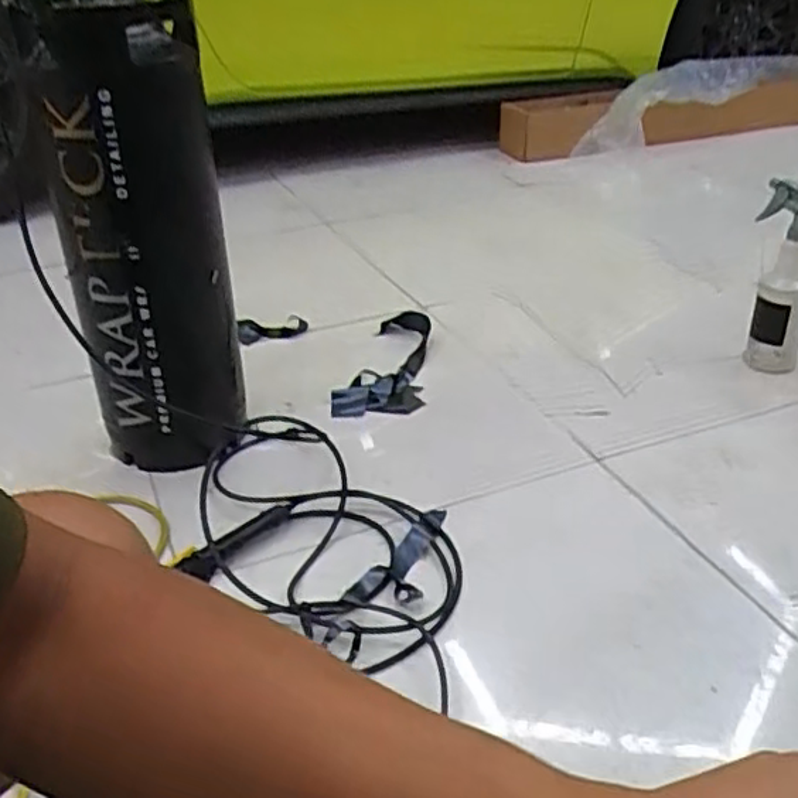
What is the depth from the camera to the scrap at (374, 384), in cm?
148.5
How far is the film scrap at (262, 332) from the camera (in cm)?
161.5
